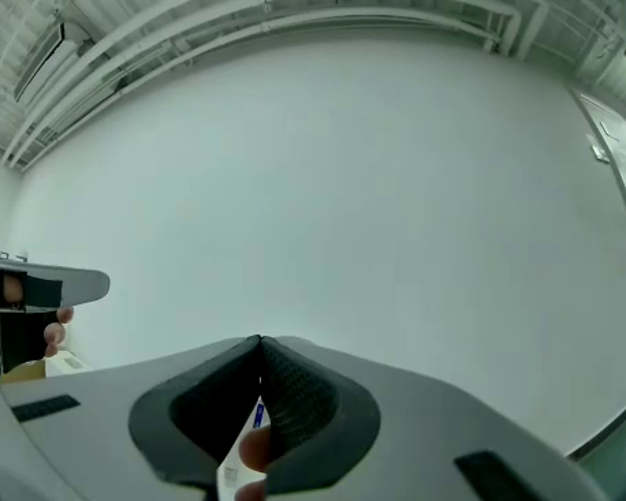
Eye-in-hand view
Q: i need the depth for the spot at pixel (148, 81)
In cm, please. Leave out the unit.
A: 99.1
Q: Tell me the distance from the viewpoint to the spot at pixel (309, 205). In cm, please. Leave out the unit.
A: 62.9
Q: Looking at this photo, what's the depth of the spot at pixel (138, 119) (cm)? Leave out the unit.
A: 87.2
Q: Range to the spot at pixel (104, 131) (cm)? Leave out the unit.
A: 91.1
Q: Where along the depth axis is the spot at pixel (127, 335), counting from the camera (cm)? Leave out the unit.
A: 57.2
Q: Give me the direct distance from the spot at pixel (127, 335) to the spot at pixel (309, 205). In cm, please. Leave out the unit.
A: 85.2
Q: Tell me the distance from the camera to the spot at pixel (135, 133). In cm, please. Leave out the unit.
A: 84.1
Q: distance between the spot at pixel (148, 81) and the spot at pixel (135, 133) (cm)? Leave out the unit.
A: 69.3
